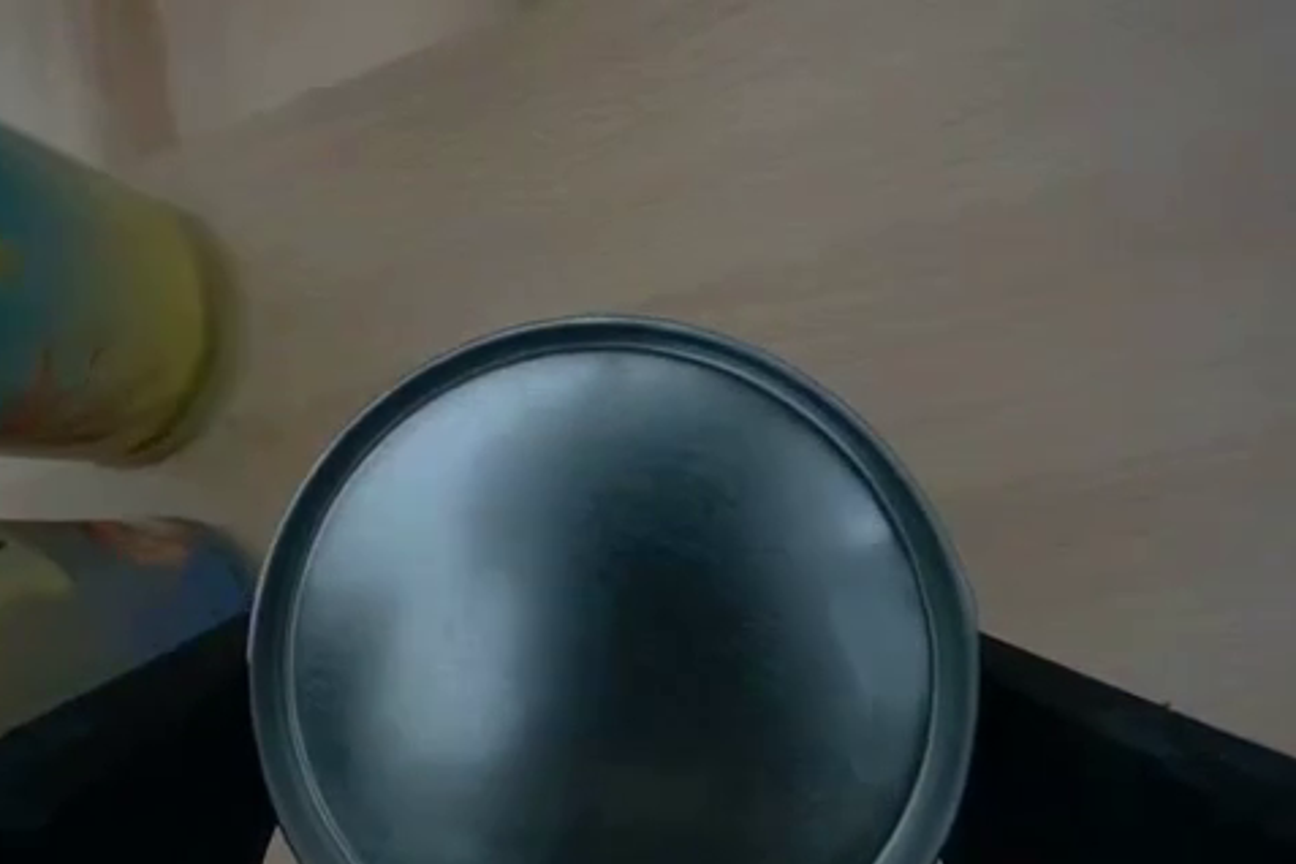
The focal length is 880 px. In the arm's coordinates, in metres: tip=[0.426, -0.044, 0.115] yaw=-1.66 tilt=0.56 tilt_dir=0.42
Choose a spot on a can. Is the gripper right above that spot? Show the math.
Can: at (612, 648)
Spot straight below the gripper: (611, 649)
Error right in the picture ≈ 0.005 m
Error up in the picture ≈ 0.001 m
Picture right, in the arm's axes = (cos(yaw), sin(yaw)) = (cos(-1.66), sin(-1.66)) = (-0.089, -0.996)
Picture up, in the arm's axes = (-sin(yaw), cos(yaw)) = (0.996, -0.089)
Move = error right × picture right + error up × picture up = 0.005 × (-0.089, -0.996) + 0.001 × (0.996, -0.089) = (0.001, -0.005) m
Target = tip + move = (0.426, -0.044) + (0.001, -0.005) = (0.427, -0.049) m
Distance to move = √(0.001² + (-0.005)²) = 0.005 m
Lined up (within 0.02 m)? 0.005 < 0.02, so yes
